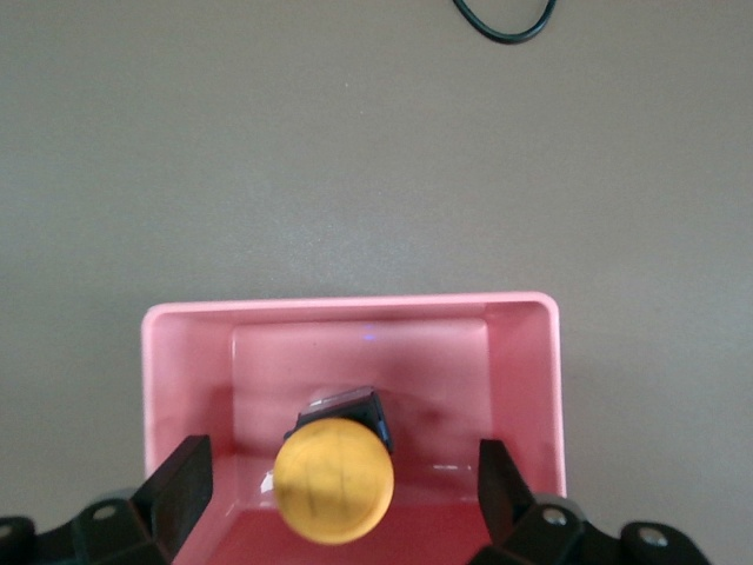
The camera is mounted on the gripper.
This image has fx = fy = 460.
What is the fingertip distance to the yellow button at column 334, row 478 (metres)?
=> My estimate: 0.022 metres.
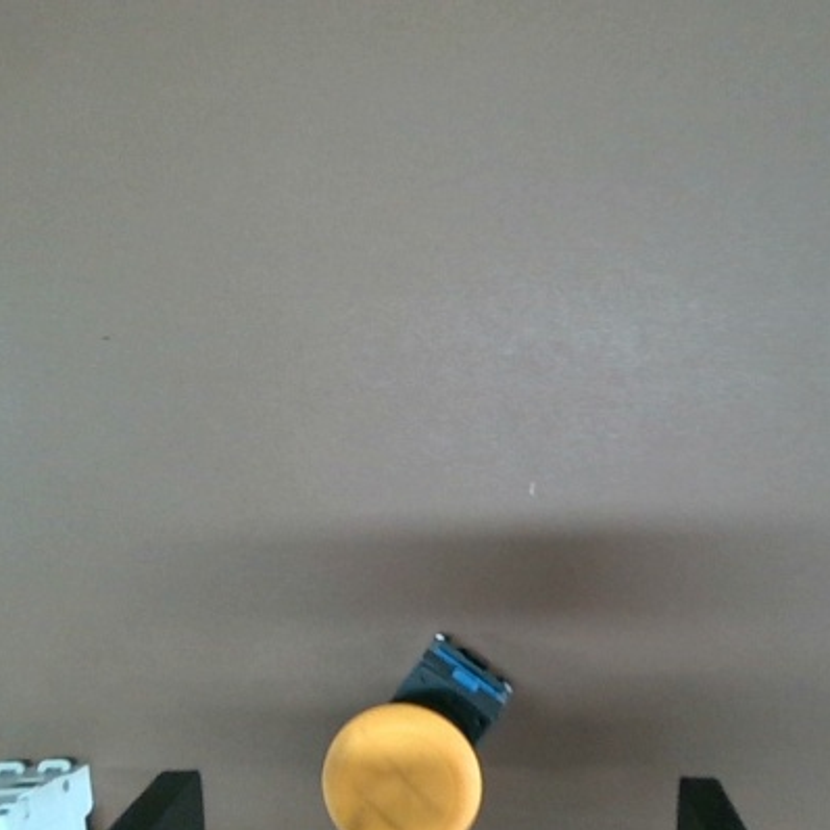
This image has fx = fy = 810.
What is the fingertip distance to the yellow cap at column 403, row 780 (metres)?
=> My estimate: 0.033 metres.
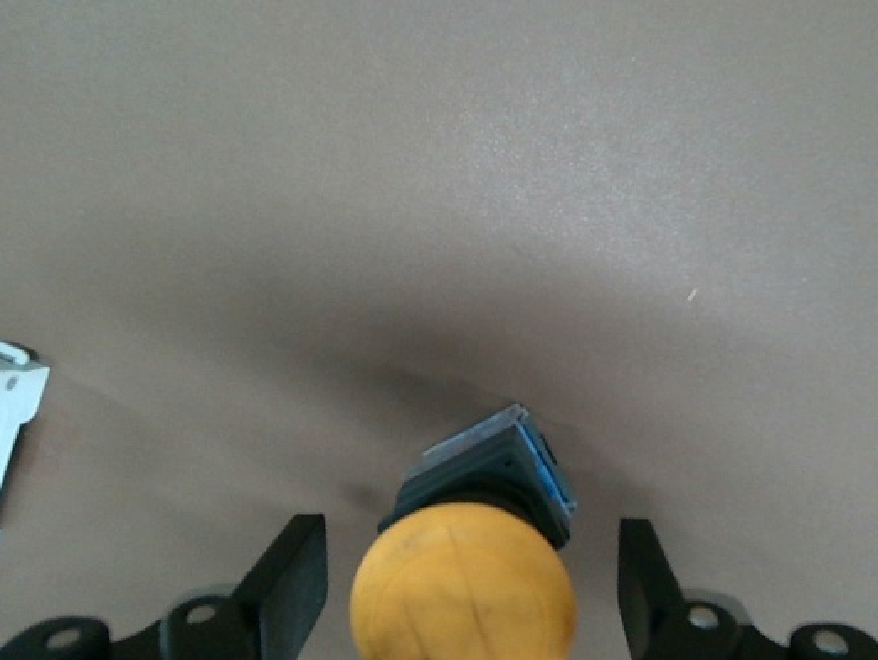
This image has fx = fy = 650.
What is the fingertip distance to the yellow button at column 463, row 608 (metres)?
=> My estimate: 0.056 metres.
